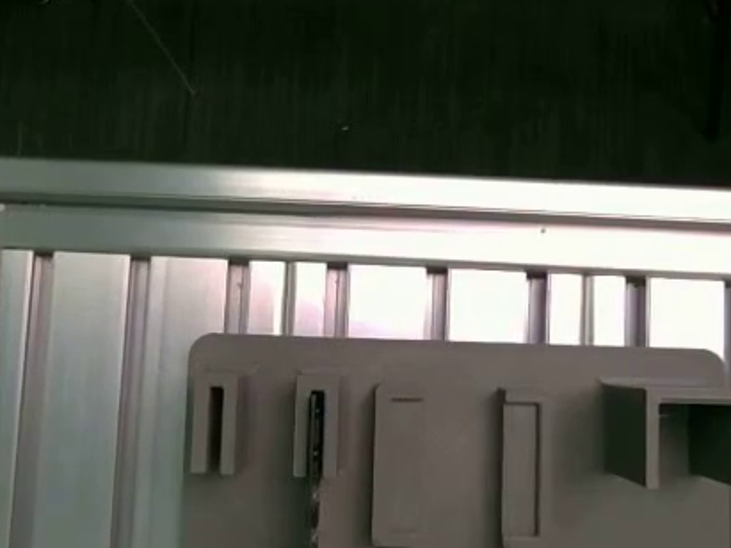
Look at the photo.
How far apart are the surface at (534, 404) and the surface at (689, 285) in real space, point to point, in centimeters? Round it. Straight line: 8 centimeters.
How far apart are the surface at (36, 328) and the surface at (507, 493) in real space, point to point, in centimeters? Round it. Straight line: 19 centimeters.
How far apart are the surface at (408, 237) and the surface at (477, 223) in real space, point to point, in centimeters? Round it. Straight line: 3 centimeters.
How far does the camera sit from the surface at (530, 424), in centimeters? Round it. Close to 26 centimeters.
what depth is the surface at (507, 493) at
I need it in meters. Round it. Estimated at 0.26 meters.
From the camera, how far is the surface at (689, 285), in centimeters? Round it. 28 centimeters or so.
